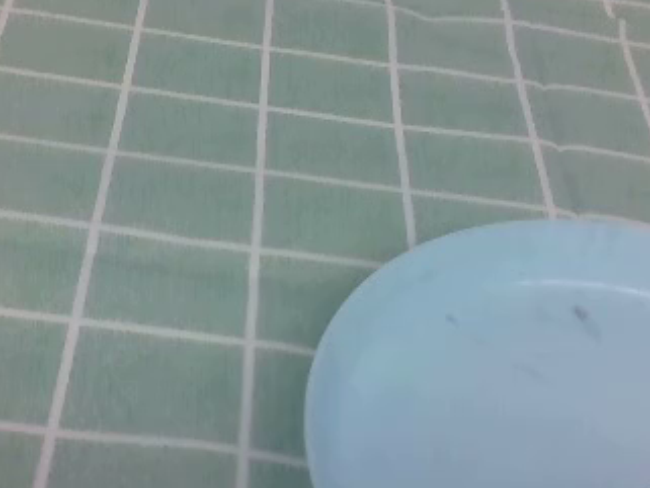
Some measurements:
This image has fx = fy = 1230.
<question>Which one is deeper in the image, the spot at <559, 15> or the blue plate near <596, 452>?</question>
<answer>the spot at <559, 15></answer>
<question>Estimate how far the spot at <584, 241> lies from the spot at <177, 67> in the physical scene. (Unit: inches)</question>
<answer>6.5 inches</answer>
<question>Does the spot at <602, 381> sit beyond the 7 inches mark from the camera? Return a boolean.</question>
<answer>true</answer>
